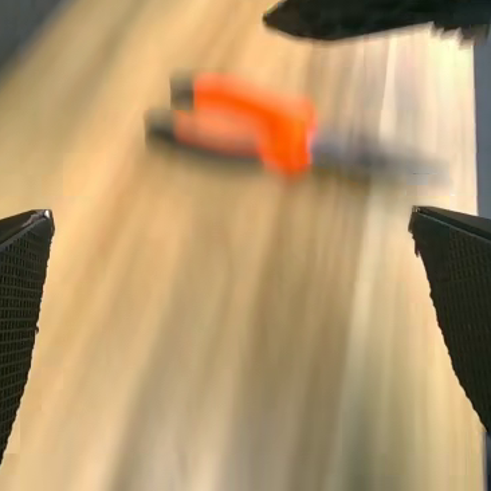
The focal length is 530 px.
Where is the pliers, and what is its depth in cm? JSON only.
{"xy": [223, 117], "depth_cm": 30.8}
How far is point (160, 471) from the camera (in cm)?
20.0
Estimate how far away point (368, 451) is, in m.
0.20
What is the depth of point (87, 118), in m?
0.31
